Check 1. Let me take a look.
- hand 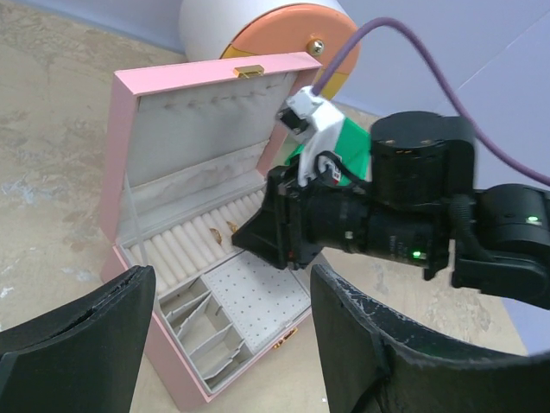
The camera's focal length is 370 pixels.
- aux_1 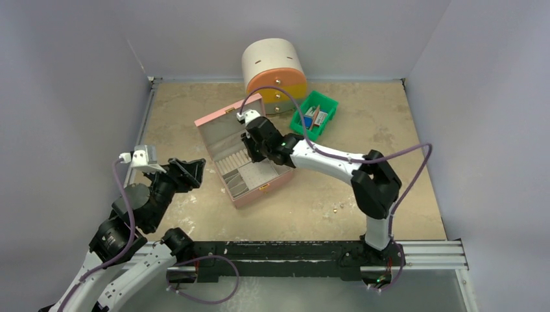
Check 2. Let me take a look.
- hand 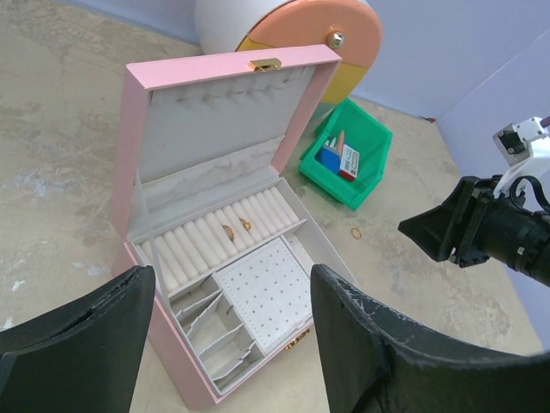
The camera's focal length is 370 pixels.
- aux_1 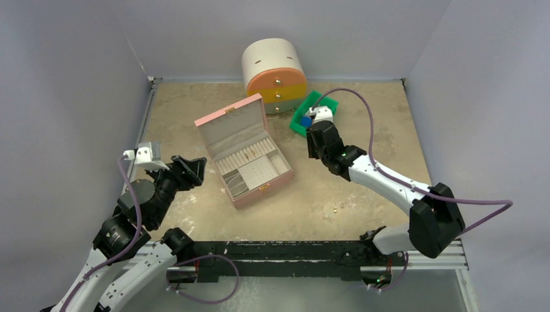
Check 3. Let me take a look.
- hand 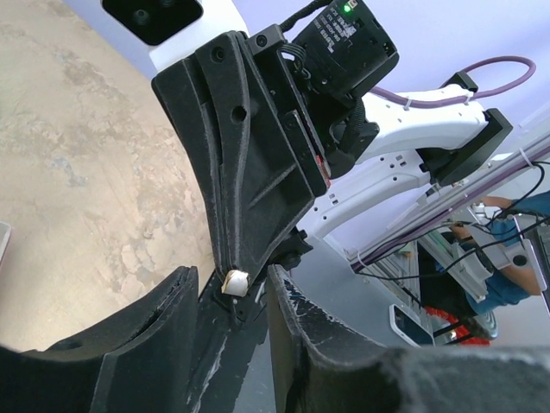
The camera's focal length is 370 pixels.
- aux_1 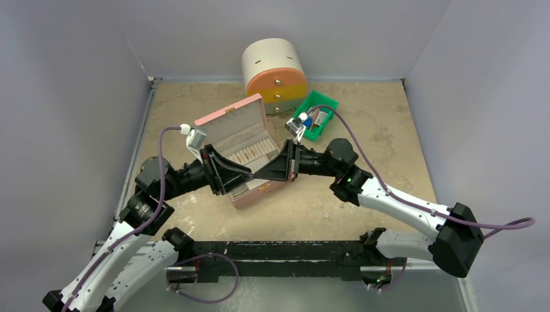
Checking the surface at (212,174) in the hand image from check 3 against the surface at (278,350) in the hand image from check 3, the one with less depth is the surface at (278,350) in the hand image from check 3.
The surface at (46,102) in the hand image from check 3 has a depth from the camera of 56.4 cm.
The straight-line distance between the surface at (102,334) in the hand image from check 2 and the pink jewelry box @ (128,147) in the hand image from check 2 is 20.9 cm.
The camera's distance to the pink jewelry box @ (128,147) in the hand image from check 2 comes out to 27.3 cm.
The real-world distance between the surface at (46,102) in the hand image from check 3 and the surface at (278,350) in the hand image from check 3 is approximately 63.0 cm.
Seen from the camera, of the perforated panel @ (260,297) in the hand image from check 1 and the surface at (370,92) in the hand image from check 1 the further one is the surface at (370,92) in the hand image from check 1.
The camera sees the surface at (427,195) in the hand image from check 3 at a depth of 82.2 cm.
